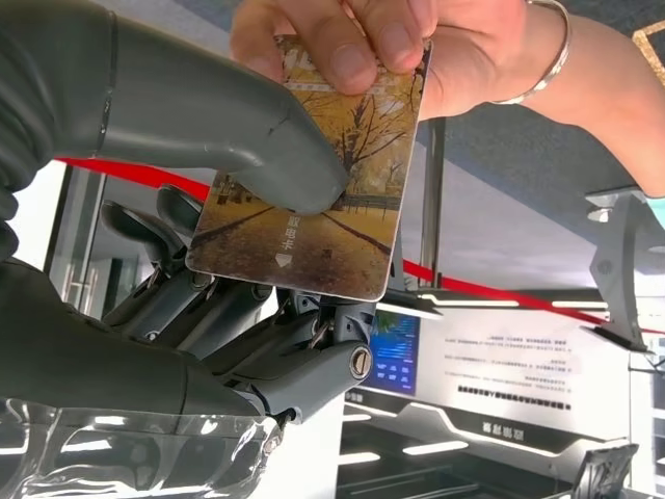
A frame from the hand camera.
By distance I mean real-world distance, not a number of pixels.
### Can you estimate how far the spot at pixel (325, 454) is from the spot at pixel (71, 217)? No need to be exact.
2.6 m

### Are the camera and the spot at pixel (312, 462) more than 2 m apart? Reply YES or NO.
YES

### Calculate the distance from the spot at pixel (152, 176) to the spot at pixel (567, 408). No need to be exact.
6.0 m

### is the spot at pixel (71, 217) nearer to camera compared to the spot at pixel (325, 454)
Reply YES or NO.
YES

